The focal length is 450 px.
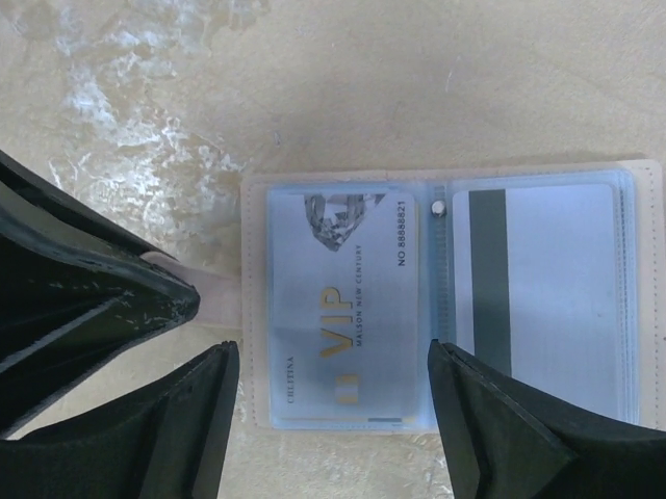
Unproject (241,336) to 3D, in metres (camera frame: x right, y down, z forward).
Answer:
(-0.038, 0.037, 0.191)

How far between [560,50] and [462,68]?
3.8cm

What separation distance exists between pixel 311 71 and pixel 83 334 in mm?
130

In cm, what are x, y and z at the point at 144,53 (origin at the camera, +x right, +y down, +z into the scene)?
(-8.2, -8.5, 19.7)

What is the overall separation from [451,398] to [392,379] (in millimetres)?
55

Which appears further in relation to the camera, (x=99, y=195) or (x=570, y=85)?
(x=99, y=195)

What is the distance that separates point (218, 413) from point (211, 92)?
0.132m

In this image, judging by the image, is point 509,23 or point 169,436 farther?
point 509,23

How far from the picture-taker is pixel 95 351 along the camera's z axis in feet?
0.443

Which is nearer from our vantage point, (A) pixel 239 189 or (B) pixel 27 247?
(B) pixel 27 247

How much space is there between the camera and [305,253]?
0.188 metres

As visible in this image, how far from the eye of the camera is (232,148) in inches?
7.55

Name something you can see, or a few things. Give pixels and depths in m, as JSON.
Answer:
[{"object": "VIP card", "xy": [342, 311], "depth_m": 0.185}, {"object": "card holder", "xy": [649, 301], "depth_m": 0.170}]

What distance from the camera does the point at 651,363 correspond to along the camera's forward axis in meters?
0.170

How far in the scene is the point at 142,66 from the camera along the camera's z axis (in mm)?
197

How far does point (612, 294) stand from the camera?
17.2 cm

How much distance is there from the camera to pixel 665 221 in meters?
0.170

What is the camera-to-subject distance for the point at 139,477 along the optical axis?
78 millimetres
